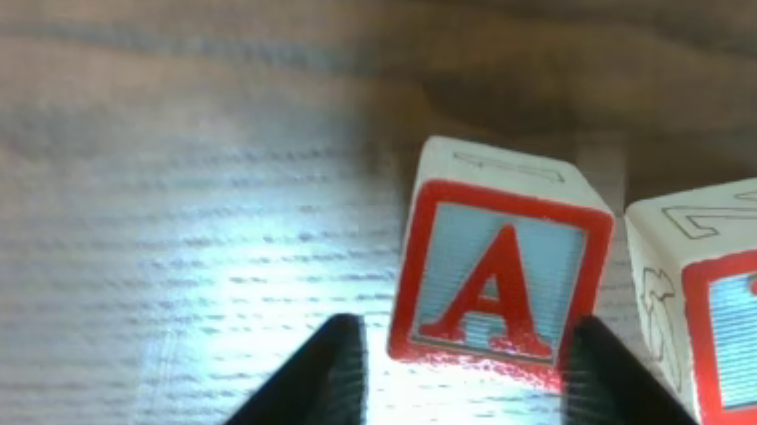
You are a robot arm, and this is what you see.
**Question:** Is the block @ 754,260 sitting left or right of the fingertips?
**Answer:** right

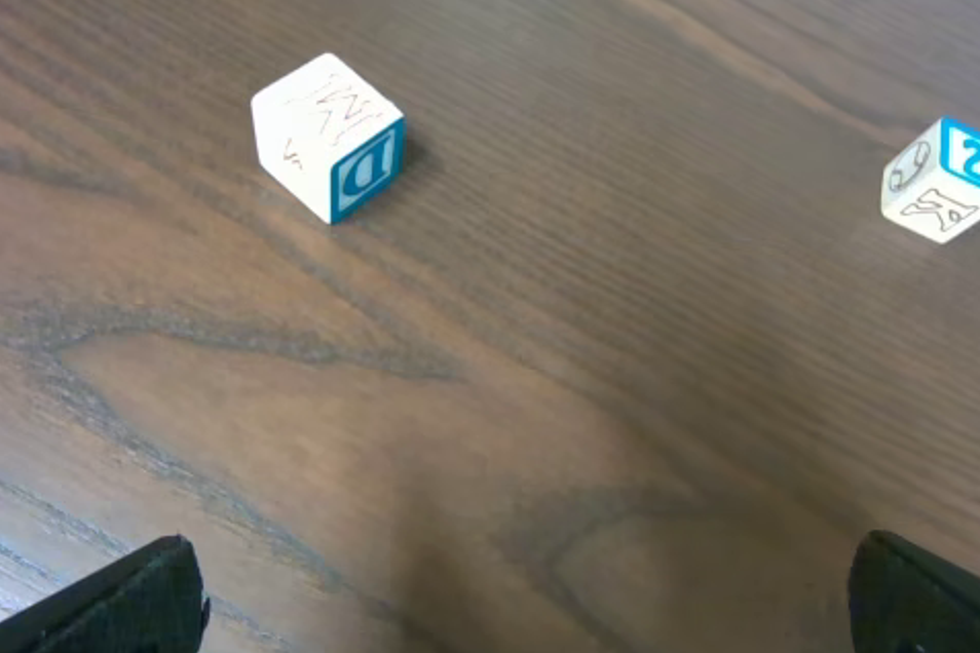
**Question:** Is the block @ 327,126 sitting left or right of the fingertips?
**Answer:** left

